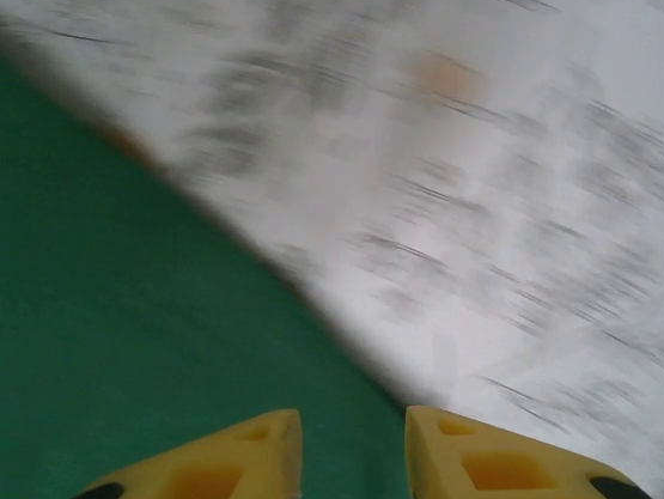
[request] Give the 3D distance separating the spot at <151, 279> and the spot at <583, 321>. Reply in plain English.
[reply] Straight-line distance, the spot at <151, 279> to the spot at <583, 321>: 142 mm.
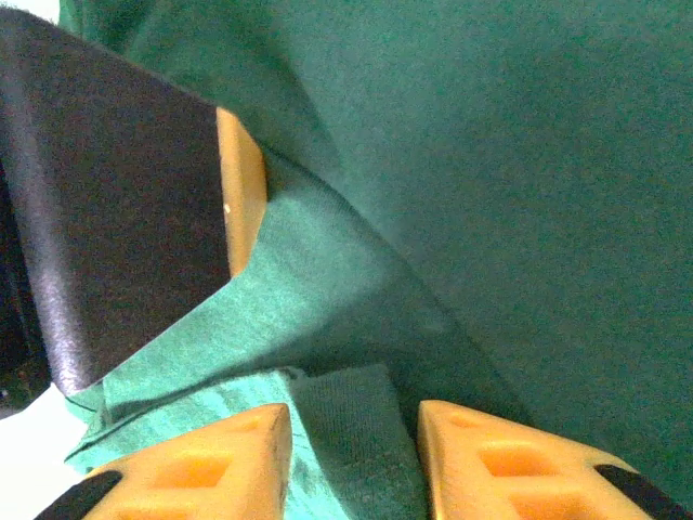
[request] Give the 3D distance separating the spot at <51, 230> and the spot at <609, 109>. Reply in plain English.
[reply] Straight-line distance, the spot at <51, 230> to the spot at <609, 109>: 92 mm.
